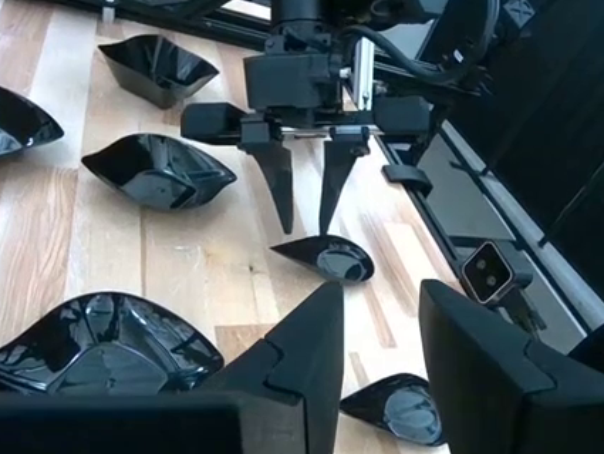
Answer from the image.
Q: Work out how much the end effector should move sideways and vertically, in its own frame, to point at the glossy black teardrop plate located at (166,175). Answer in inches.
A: 5.7 in left, 1.2 in down.
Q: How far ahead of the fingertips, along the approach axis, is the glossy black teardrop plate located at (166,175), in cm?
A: 24.6 cm.
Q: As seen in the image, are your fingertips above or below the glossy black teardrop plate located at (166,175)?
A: Below.
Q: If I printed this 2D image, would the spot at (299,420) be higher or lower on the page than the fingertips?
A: Lower.
